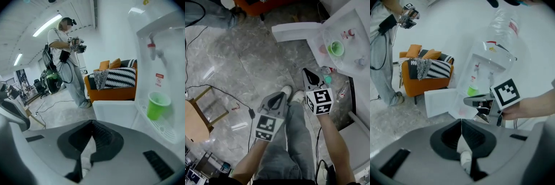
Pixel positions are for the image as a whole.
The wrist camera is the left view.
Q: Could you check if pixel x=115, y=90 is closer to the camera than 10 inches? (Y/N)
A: N.
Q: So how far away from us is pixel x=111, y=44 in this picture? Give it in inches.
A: Approximately 43.3 inches.
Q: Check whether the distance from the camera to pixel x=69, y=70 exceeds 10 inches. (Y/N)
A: Y.
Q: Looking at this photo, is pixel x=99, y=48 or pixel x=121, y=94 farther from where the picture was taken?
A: Pixel x=99, y=48.
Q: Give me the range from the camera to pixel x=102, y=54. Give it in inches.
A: Approximately 89.1 inches.
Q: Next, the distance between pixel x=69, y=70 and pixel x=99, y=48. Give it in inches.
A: Approximately 92.3 inches.
